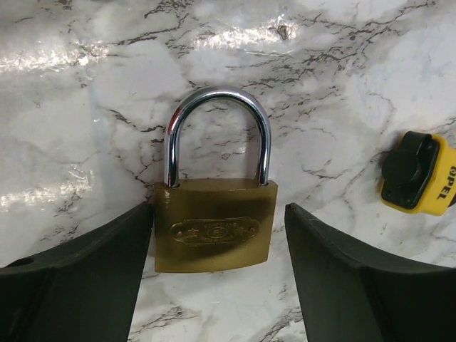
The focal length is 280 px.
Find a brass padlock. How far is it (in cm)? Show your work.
Pixel: (214, 222)
Opposite edges: (213, 87), (217, 270)
Apparent size = √((217 − 213)² + (270 − 87)²) = 183 px
Actual size ≈ 9.7 cm
Depth = focal length × actual size / apparent size = 280 × 9.7 / 183 = 14.8 cm
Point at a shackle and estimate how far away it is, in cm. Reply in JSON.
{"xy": [203, 95], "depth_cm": 13.7}
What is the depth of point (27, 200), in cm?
13.5
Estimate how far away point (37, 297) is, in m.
0.062
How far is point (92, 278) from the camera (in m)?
0.086
